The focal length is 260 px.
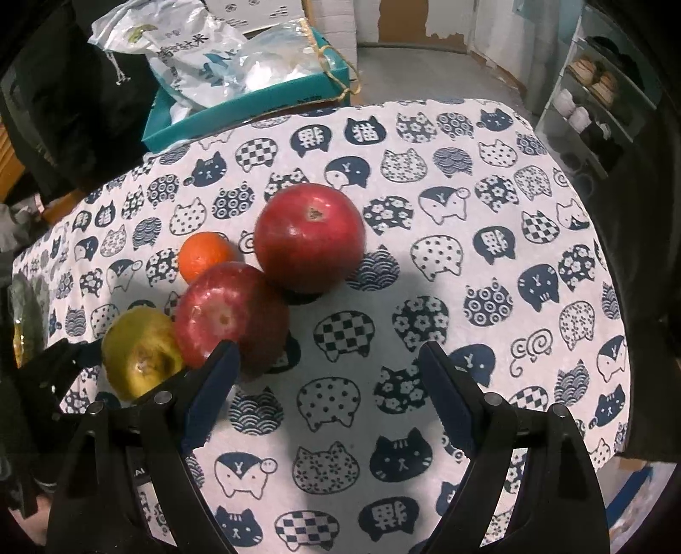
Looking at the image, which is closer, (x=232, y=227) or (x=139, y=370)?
(x=139, y=370)

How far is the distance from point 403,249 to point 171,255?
20.0 cm

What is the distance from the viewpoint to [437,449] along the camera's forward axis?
0.438ft

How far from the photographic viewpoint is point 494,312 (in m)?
0.162

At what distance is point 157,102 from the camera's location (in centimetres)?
34.6

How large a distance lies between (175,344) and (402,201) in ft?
0.648

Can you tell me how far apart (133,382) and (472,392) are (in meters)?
0.171

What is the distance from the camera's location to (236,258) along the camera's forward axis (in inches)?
7.28

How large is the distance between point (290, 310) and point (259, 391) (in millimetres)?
62

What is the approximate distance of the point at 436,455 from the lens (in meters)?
0.132

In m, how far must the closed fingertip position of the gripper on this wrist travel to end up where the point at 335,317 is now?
0.052

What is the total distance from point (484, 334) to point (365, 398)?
93 millimetres

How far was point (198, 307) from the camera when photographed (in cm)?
12.8

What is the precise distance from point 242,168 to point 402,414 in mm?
242

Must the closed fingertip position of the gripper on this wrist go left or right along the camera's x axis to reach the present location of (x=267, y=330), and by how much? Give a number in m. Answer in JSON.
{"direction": "left", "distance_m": 0.033}

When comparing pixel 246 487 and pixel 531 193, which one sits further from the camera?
pixel 531 193

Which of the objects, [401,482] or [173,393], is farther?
[401,482]

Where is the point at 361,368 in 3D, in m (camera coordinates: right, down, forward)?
(0.021, 0.061, 0.164)

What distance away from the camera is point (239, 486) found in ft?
0.427

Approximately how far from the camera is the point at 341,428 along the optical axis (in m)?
0.148

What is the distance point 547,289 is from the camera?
0.506 feet

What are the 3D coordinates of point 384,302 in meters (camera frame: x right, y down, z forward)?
(0.038, 0.019, 0.180)

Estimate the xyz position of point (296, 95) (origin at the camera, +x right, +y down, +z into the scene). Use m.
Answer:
(-0.049, -0.272, 0.328)

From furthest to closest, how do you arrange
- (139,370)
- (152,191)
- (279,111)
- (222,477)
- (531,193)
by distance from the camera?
(279,111), (152,191), (531,193), (222,477), (139,370)

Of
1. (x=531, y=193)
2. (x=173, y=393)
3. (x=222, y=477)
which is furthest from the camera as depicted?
(x=531, y=193)

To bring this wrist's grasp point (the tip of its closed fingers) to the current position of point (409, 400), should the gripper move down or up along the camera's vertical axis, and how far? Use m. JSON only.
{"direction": "down", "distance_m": 0.045}

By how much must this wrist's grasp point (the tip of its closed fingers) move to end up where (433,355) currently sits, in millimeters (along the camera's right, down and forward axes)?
(42, -3, -29)
